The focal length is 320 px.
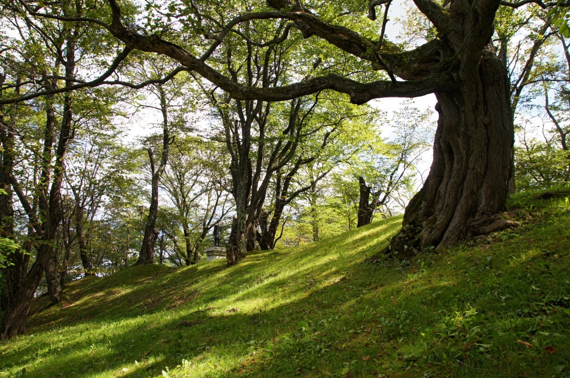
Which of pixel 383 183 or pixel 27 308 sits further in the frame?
pixel 383 183

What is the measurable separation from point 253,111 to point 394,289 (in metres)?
11.6

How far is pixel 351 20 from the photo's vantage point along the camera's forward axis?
13.0m

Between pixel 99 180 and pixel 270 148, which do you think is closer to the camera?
pixel 99 180

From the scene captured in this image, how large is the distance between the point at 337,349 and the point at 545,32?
1595 cm

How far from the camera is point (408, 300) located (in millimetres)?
4707

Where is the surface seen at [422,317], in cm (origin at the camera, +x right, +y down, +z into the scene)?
(174, 163, 407)

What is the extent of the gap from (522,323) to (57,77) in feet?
29.6

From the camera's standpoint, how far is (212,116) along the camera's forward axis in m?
19.4

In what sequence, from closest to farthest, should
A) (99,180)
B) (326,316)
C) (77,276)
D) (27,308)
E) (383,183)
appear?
(326,316), (27,308), (99,180), (383,183), (77,276)

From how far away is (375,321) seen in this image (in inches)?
178

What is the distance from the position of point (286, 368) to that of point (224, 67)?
14.8 meters

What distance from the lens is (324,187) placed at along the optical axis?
25156 mm

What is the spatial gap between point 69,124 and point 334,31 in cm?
908

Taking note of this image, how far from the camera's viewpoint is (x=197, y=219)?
101 ft

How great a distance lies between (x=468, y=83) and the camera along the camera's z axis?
253 inches

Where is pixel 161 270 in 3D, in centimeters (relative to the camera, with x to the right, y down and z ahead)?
(-696, 460, 1814)

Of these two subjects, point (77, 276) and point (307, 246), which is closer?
point (307, 246)

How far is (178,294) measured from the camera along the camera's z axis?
11.9 m

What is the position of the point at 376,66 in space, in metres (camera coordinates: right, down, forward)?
(1.96, -2.62, 6.91)

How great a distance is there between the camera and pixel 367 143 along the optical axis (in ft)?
65.8

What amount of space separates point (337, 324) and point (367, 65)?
11229 mm

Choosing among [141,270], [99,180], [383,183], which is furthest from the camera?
[383,183]
